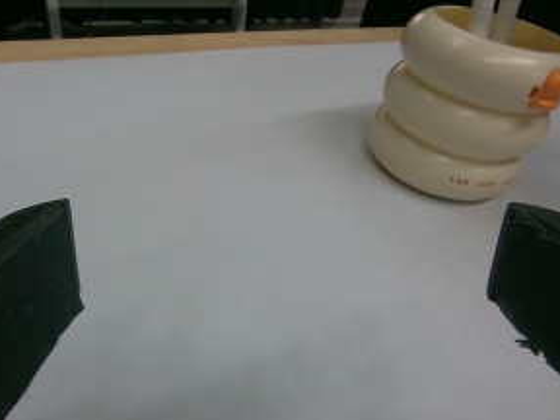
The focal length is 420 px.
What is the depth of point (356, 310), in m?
0.200
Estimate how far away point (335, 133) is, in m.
0.326
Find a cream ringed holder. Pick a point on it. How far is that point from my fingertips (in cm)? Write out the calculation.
Where the fingertips would meet: pixel (278, 229), depth ≈ 11.4 cm
Cream ringed holder: pixel (473, 104), depth ≈ 23.3 cm
Ahead = object depth - fingertip depth = 23.3 - 11.4 = 11.9 cm
Right of the fingertips ≈ 11.9 cm
Down from the fingertips ≈ -6.2 cm
Distance = √(ahead² + right² + down²) = √(11.9² + 11.9² + (-6.2)²) = 17.9 cm
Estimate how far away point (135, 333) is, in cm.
17.5
